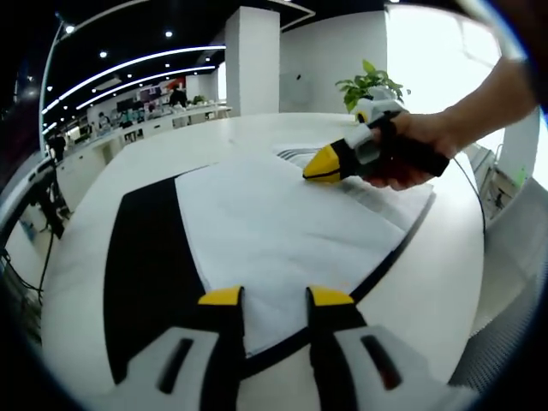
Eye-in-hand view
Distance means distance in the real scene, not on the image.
How far off is the spot at (305, 222) from the spot at (237, 59)? No need to be exact. Write numbers in words.
Ten feet

Is the spot at (164, 82) more in the foreground than the spot at (331, 80)?
No

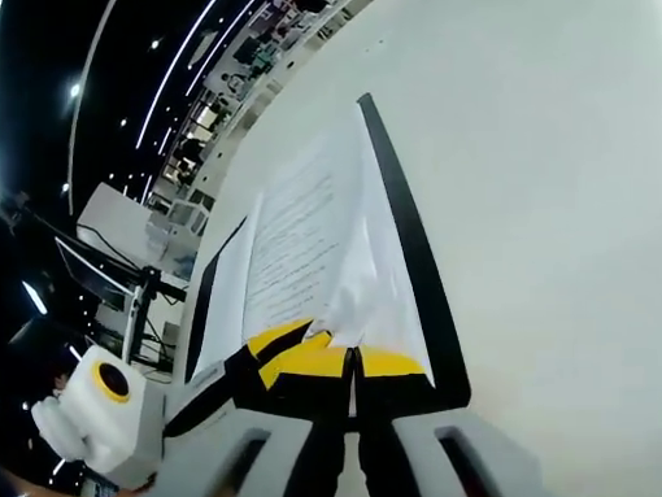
How far off is the spot at (144, 305) from the spot at (332, 179)? No need to be exact. Write numbers in words.
Two feet

Is the spot at (182, 328) more in the foreground than the spot at (181, 218)?
Yes

